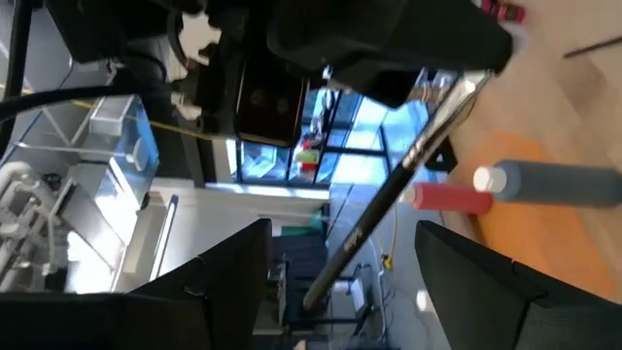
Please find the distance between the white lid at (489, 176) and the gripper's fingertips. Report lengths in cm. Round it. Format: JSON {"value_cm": 29}
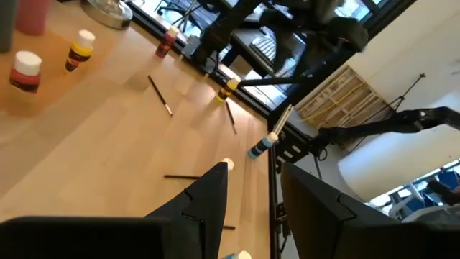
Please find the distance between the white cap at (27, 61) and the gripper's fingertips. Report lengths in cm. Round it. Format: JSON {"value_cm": 38}
